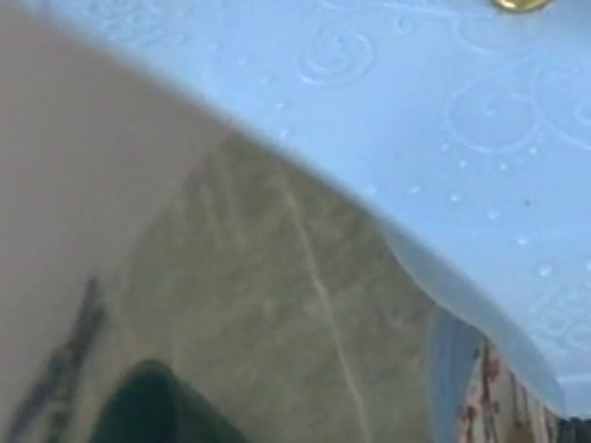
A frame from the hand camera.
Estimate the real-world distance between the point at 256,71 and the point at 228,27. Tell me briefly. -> Approximately 1.4cm.
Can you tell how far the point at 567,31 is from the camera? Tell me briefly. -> About 18.6cm.
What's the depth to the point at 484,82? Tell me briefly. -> Around 18.3cm.
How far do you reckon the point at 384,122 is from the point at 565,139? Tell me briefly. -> Best guess: 3.5cm.
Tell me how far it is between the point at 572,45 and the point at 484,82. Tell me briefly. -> Close to 1.9cm.
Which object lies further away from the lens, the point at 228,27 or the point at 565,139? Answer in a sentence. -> The point at 228,27 is deeper.
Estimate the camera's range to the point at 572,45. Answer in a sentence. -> I'd say 18.4cm.
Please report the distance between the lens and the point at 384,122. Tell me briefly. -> Depth: 18.3cm.
